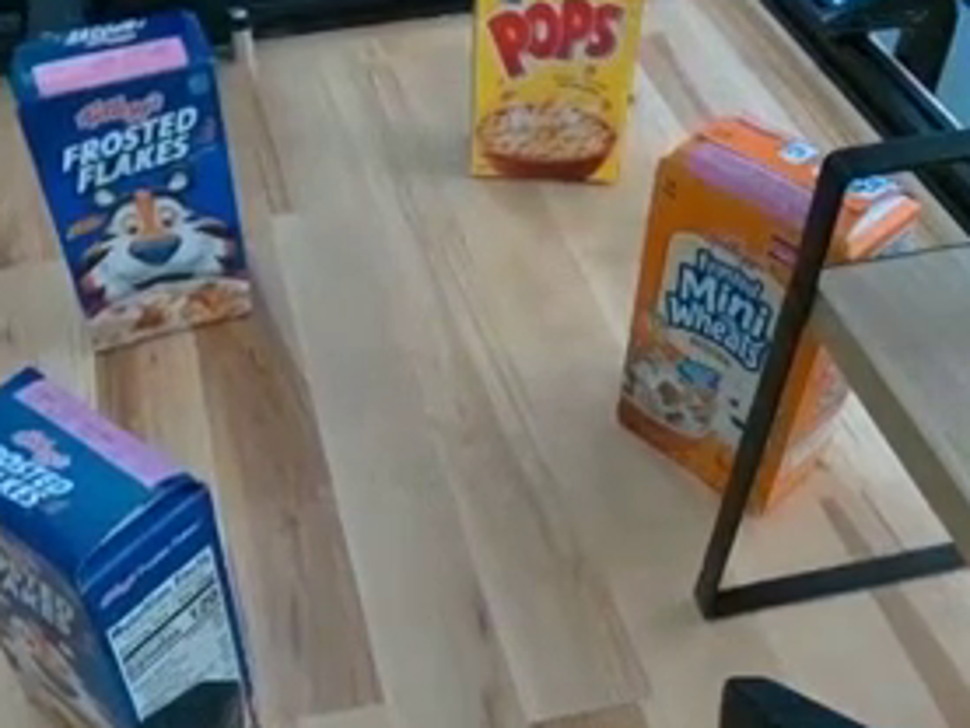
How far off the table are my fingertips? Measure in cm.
~23.8 centimeters
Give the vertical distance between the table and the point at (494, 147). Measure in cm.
~1.6 centimeters
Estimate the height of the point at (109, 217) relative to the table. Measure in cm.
~6.5 centimeters
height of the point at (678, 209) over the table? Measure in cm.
~10.7 centimeters
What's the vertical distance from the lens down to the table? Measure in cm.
~33.5 centimeters
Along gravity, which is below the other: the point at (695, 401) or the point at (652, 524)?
the point at (652, 524)
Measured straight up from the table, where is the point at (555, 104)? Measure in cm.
~4.1 centimeters
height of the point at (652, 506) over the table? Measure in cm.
~0.0 centimeters
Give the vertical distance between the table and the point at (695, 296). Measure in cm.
~7.8 centimeters
